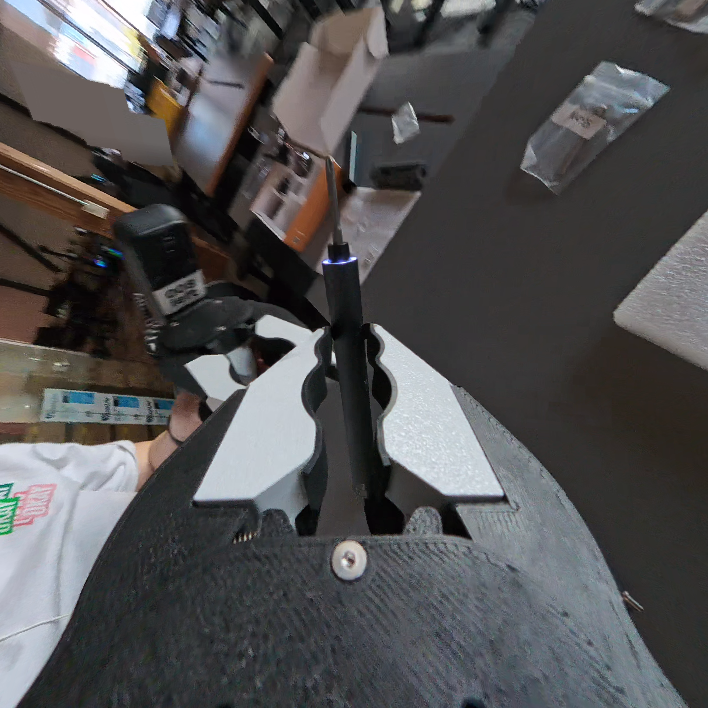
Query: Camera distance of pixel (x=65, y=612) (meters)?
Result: Estimated at 0.219 m.
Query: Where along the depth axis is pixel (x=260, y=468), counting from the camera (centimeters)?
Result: About 7.0 cm from the camera.
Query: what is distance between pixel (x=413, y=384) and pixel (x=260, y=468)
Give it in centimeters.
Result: Straight line: 5.2 cm.
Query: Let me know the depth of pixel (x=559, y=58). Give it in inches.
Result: I'd say 7.4 in.
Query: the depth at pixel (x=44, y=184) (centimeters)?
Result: Close to 213.8 cm.
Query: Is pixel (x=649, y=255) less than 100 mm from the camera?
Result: no
